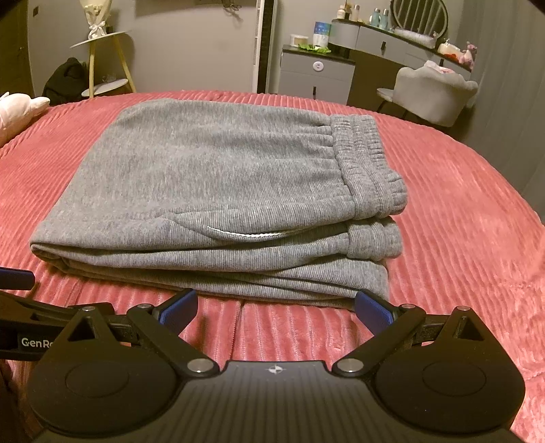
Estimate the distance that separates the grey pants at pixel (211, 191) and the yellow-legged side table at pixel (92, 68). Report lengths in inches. 73.2 inches
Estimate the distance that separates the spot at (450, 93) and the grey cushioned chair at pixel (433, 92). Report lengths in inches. 3.9 inches
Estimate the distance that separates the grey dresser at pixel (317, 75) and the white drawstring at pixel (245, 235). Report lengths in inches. 54.4 inches
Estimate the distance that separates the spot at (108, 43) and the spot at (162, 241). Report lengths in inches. 86.4 inches
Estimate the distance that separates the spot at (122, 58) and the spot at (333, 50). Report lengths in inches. 61.3 inches
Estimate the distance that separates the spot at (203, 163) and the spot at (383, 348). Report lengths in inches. 8.1 inches
